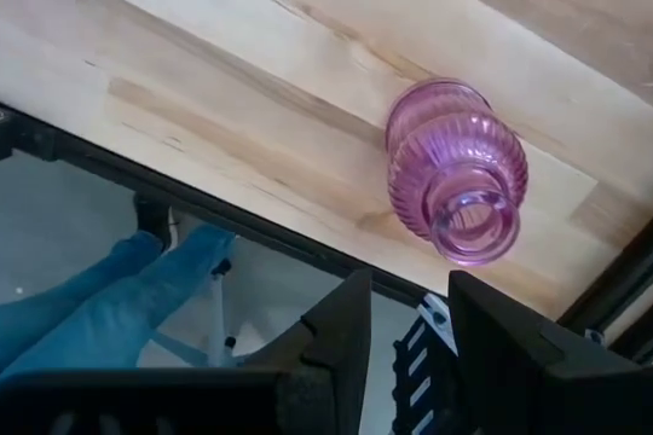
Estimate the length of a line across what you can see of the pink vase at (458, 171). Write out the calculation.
True size ≈ 5.8 cm
Edge pixels: (388, 176), (526, 167)
Size in pixels = √((526 − 388)² + (176 − 167)²) = 138 px
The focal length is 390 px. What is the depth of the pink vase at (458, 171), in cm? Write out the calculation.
Distance from the camera = focal length × true size / size in pixels = 390 × 5.8 / 138 = 16.4 cm
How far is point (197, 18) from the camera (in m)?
0.222
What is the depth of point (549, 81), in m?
0.232
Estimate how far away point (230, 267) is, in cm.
131.0
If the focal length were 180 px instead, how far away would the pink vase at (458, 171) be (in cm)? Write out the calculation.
Distance from the camera = focal length × true size / size in pixels = 180 × 5.8 / 138 = 7.6 cm
